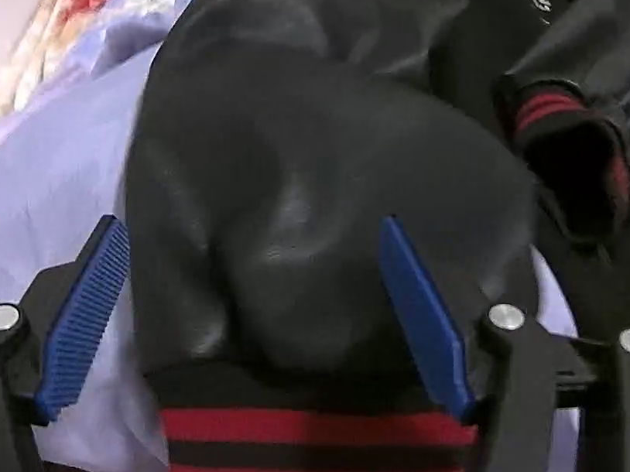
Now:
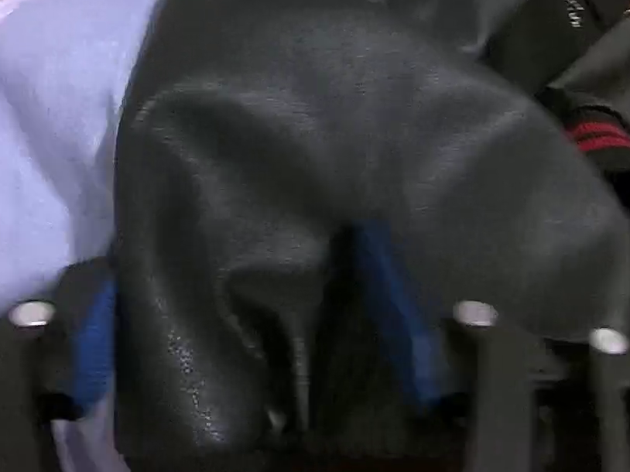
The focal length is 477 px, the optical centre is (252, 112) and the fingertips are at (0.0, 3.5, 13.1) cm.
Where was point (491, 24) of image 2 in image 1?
[432, 38]
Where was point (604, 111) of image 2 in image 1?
[555, 84]
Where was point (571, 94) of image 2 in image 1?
[521, 78]
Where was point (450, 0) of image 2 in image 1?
[394, 23]
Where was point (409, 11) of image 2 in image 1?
[352, 45]
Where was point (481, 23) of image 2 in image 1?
[424, 39]
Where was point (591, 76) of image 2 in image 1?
[547, 56]
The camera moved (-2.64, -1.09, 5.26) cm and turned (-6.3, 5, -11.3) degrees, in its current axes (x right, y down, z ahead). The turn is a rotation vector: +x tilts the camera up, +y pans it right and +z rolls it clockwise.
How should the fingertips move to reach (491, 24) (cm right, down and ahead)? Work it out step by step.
In image 1: (432, 38)
Lens distortion: too large to triangulate
Depth by eye ~ 22.1 cm
Right of the camera ~ 12.4 cm
Down from the camera ~ -4.5 cm
From the fingertips = (right, down, depth) - fingertips = (12.4, -4.5, 22.1) - (0.0, 3.5, 13.1) = (12.4, -8.0, 9.0) cm
If I closed now, would that point be between the fingertips? no
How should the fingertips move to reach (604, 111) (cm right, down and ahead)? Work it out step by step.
In image 1: (555, 84)
Lens distortion: too large to triangulate
Depth by eye ~ 20.0 cm
Right of the camera ~ 18.5 cm
Down from the camera ~ -0.1 cm
From the fingertips = (right, down, depth) - fingertips = (18.5, -0.1, 20.0) - (0.0, 3.5, 13.1) = (18.5, -3.6, 6.9) cm
If I closed now, would that point be between the fingertips? no
